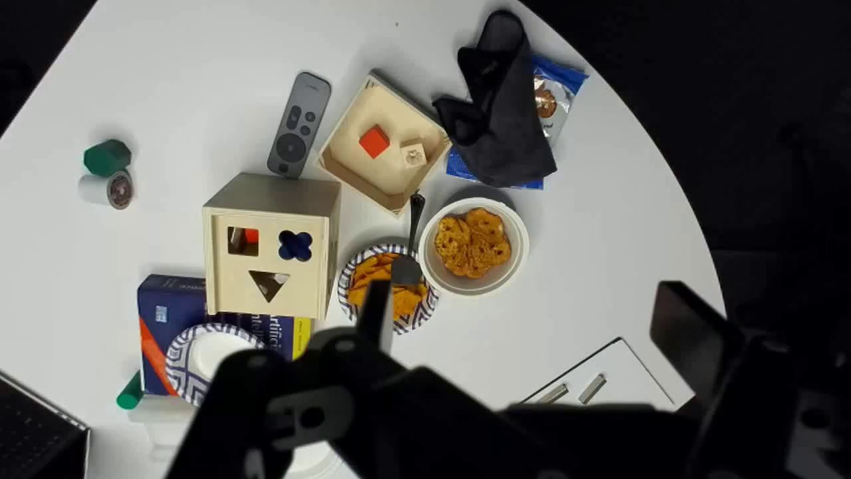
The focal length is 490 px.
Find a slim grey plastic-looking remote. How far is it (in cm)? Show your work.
Location: (299, 125)
Opposite edges: (282, 175), (317, 75)
Apparent span = √((317 − 282)² + (175 − 75)²) = 106 px
Real span ≈ 14.1 cm
Depth = focal length × real span ÷ apparent span = 490 × 14.1 ÷ 106 = 65.2 cm
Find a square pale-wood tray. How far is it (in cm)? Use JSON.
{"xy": [385, 113], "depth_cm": 64.9}
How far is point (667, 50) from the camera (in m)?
1.347
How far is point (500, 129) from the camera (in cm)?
61.8
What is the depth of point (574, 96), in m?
0.644
